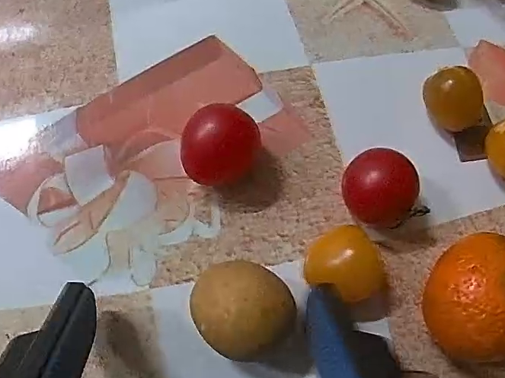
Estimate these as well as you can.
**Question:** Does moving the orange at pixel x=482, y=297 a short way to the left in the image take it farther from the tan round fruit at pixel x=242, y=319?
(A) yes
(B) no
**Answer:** B

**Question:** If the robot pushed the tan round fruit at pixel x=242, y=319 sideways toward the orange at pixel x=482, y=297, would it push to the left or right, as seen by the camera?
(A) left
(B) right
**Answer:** B

